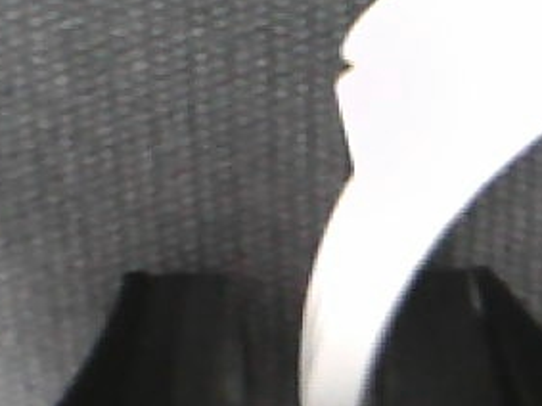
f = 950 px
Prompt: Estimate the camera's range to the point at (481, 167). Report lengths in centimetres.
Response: 9.5 cm

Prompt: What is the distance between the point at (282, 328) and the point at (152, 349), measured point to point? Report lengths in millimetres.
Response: 35 mm

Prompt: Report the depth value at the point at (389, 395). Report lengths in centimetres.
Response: 9.4 cm

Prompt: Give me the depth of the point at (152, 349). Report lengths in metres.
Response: 0.098 m

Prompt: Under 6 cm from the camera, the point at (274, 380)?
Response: No

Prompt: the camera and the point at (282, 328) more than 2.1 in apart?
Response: Yes

